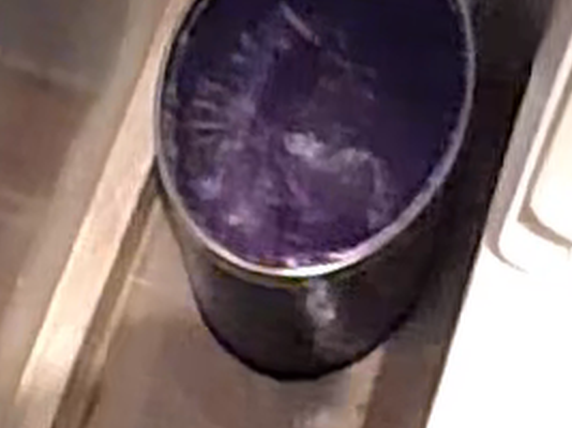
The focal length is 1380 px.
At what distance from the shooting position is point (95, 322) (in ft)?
3.47

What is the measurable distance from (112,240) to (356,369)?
213 millimetres

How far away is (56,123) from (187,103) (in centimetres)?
23.9

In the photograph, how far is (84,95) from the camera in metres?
1.09

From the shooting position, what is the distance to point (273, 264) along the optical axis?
839mm

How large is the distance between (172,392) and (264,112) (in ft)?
0.77

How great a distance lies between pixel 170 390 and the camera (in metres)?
1.06

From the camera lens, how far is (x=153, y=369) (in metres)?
1.07

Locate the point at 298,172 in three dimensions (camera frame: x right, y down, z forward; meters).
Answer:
(0.010, -0.030, 1.009)

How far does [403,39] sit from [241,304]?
25.2 cm

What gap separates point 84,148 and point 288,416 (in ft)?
0.86

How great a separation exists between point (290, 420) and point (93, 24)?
34.5cm

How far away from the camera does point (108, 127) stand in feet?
3.53

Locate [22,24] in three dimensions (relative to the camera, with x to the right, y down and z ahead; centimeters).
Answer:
(-20.2, -14.5, 106.9)

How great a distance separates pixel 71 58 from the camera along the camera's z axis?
1088mm

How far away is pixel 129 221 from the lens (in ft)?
3.47

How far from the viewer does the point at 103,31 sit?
109.3 cm

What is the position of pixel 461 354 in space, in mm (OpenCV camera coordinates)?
(88, 70, 685)
